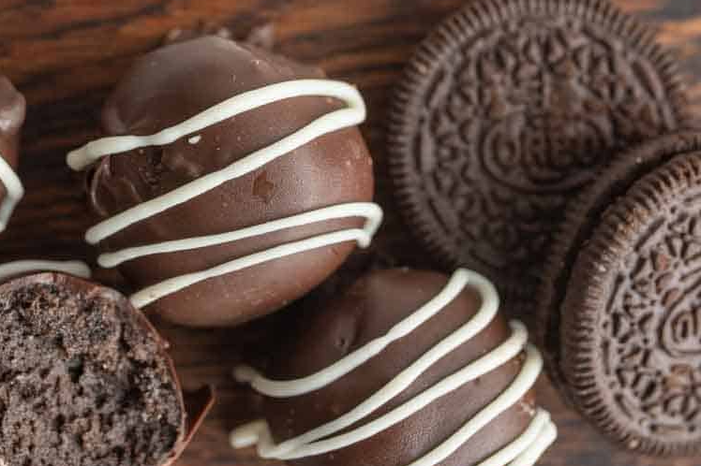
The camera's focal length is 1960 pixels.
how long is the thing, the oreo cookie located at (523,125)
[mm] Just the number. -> 45
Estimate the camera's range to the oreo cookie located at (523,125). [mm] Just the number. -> 293
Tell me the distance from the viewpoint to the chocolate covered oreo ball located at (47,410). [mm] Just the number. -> 278
